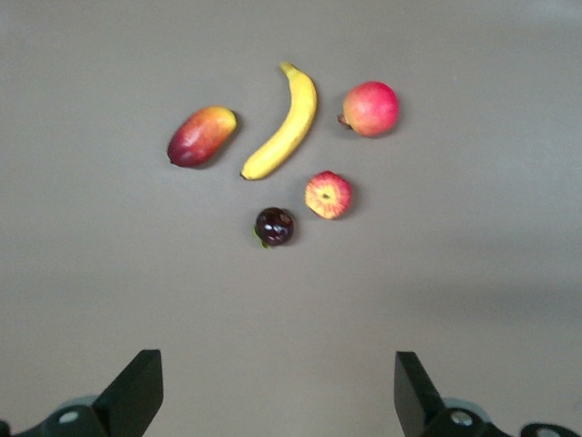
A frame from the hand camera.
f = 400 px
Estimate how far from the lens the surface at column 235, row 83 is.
64.3 centimeters
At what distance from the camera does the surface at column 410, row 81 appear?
59.6 centimeters
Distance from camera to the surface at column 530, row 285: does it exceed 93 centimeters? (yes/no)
no
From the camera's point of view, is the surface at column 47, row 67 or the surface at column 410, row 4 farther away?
the surface at column 47, row 67
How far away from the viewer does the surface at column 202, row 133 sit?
60.7 centimeters
